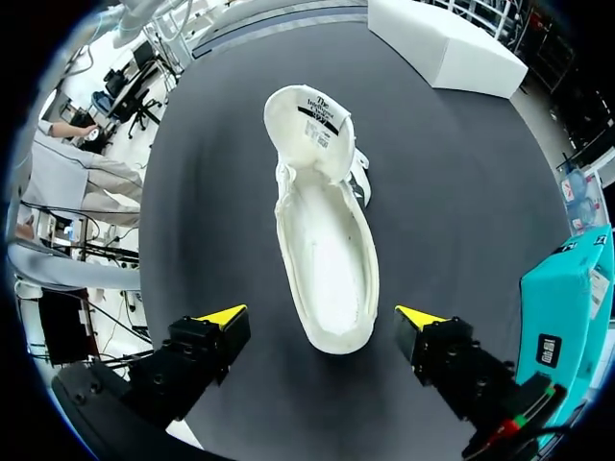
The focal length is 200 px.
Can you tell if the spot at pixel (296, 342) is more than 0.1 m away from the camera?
Yes.
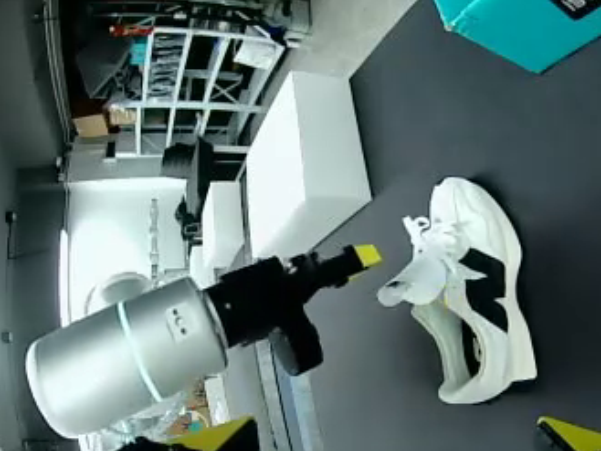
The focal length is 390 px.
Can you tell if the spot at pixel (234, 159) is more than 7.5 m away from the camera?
No.
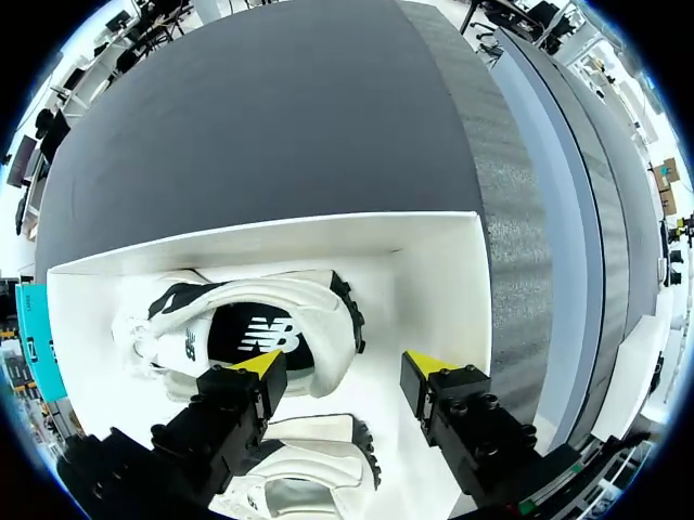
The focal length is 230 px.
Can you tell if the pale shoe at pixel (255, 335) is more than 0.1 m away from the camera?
Yes.
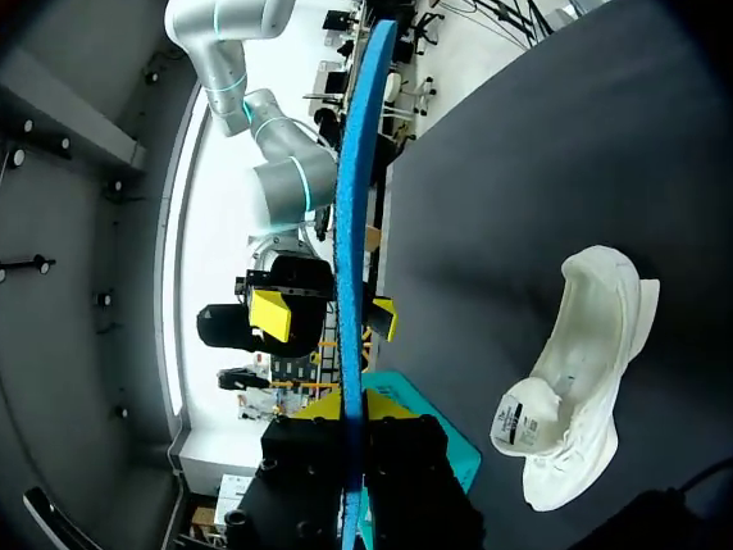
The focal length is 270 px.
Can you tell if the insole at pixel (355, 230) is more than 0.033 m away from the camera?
Yes.
